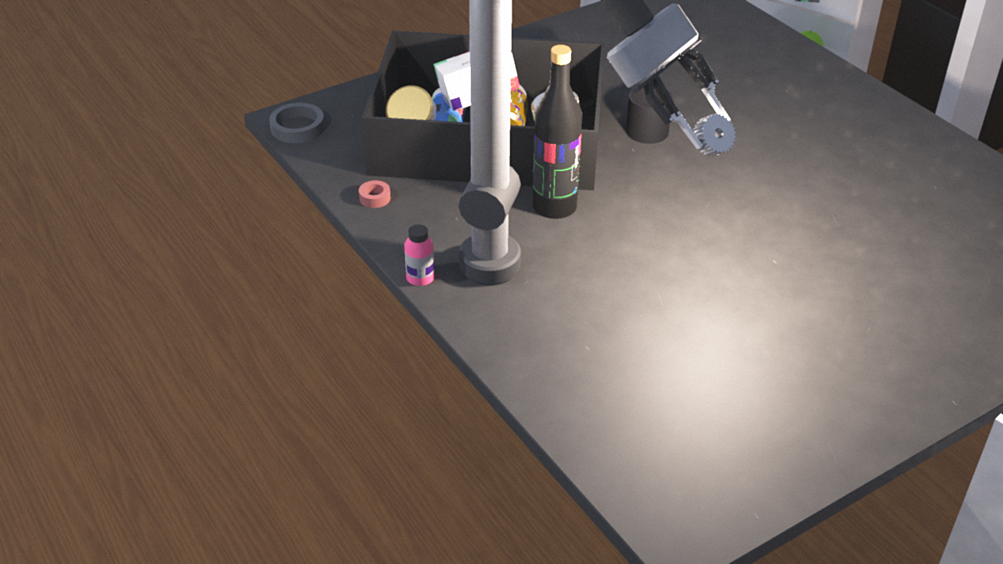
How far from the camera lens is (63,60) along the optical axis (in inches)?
168.79

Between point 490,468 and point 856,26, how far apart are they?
151.6 cm

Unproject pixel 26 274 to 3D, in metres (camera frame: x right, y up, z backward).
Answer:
(-1.320, 0.021, -3.414)

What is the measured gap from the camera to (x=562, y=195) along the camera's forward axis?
80.24 inches

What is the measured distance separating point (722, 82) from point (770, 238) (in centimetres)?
48.7

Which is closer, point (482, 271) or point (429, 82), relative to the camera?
point (482, 271)

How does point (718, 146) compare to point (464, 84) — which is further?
point (464, 84)

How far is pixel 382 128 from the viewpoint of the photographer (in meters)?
2.091

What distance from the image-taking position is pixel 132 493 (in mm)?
2826

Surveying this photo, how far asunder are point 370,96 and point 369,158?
4.22 inches

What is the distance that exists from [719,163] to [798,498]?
762 mm

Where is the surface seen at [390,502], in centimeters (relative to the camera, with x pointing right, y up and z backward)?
(-25.4, -50.4, -281.0)

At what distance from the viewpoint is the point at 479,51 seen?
66.61 inches

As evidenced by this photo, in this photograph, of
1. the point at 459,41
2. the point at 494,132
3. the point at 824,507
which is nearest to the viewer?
the point at 824,507

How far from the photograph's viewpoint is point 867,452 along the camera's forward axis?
5.503 ft

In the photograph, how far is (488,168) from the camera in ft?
5.954

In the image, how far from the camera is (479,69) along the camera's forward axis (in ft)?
5.612
